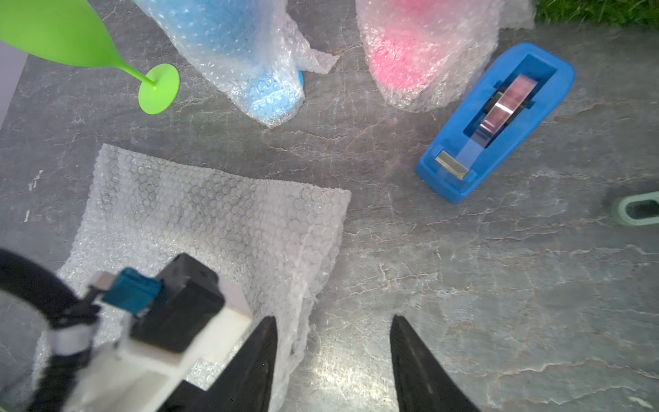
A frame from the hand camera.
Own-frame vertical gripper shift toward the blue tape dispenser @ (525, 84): Up
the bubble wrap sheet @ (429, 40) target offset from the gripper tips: Right by 8.0 centimeters, then up by 11.3 centimeters, then forward by 16.6 centimeters
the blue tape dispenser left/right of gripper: Right
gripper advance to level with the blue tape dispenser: 11.8 centimeters
